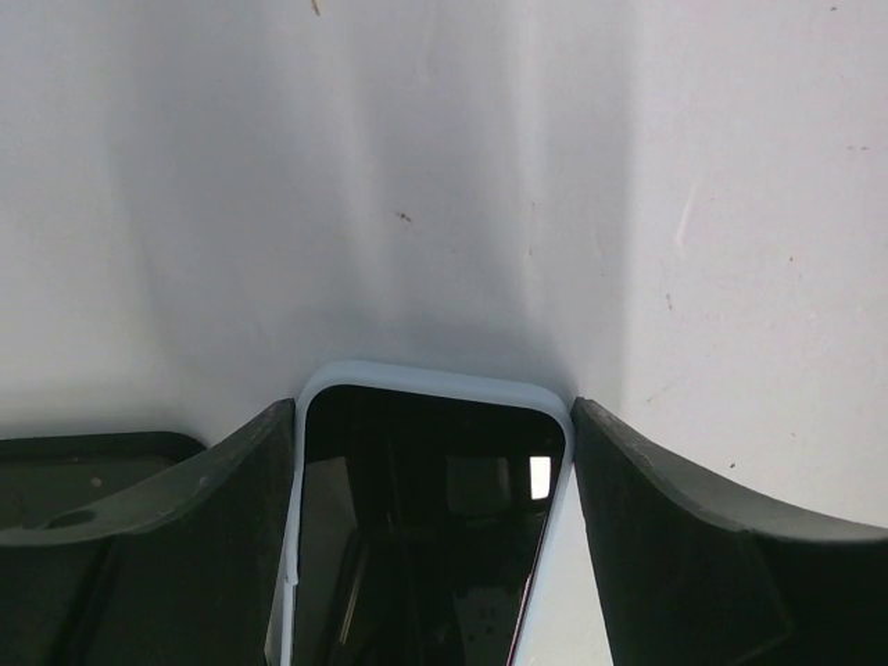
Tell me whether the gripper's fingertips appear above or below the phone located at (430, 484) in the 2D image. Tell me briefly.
The gripper's fingertips appear above the phone located at (430, 484) in the 2D image.

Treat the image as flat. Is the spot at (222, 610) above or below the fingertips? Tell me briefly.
In the image, the spot at (222, 610) is below the fingertips.

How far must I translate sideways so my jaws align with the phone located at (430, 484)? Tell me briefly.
Estimate: 3 mm to the left.

